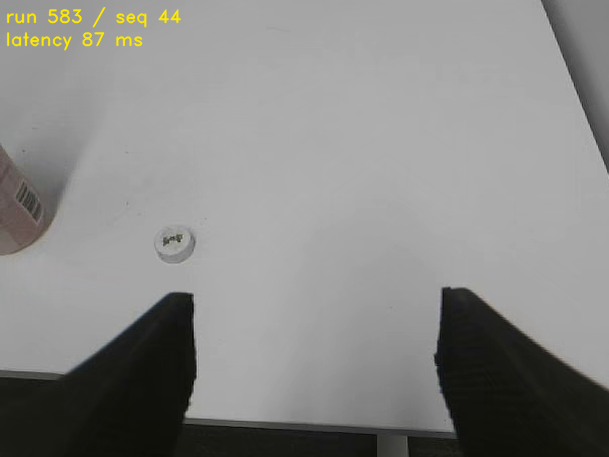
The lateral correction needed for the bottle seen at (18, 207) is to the left.
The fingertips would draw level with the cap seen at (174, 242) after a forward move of 0.26m.
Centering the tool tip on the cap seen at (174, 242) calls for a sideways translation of 0.11m left.
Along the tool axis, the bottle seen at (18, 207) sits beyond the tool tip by 0.25m.
